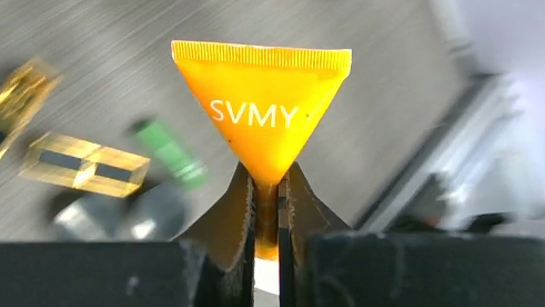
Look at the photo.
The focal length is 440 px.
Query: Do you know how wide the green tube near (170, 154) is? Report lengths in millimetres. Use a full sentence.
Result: The breadth of the green tube near (170, 154) is about 22 mm.
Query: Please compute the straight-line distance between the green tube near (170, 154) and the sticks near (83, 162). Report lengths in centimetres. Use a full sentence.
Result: A string stretched from the green tube near (170, 154) to the sticks near (83, 162) would measure 6.9 cm.
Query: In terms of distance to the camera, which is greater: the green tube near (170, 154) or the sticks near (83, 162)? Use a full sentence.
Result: Comparing the green tube near (170, 154) with the sticks near (83, 162), the object at greater depth is the green tube.
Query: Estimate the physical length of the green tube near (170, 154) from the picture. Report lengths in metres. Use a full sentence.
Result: From one end to the other, the green tube near (170, 154) is roughly 0.076 m.
